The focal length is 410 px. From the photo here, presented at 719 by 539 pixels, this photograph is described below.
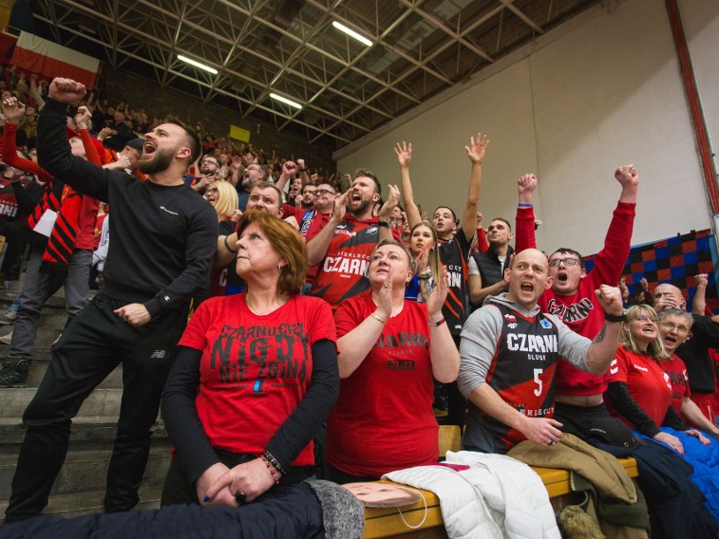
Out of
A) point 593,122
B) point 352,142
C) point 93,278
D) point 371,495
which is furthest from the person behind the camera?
point 352,142

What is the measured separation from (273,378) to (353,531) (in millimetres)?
487

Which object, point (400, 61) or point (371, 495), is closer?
point (371, 495)

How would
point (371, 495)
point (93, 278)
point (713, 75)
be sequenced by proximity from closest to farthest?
point (371, 495), point (93, 278), point (713, 75)

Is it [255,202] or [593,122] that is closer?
[255,202]

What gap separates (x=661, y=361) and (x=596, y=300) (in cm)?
74

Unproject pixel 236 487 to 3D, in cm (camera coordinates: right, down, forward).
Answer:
(-33, 58, 109)

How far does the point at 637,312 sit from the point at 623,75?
660cm

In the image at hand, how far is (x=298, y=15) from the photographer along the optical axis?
381 inches

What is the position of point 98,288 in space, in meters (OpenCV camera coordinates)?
(-2.75, 0.20, 4.35)

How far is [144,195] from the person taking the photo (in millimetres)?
1866

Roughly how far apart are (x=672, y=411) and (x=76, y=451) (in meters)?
3.48

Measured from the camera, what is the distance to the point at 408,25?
968cm

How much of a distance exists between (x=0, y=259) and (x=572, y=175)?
27.7ft

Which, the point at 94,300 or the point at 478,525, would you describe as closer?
the point at 478,525

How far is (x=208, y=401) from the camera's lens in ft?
4.24

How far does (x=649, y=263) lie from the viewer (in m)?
6.38

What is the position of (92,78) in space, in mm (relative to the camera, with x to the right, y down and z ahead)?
(-6407, -4599, 9915)

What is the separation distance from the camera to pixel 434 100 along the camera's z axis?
36.5 feet

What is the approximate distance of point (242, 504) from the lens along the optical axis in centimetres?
111

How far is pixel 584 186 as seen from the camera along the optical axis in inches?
296

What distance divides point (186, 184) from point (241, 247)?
725 mm

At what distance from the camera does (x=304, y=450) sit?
4.29 feet
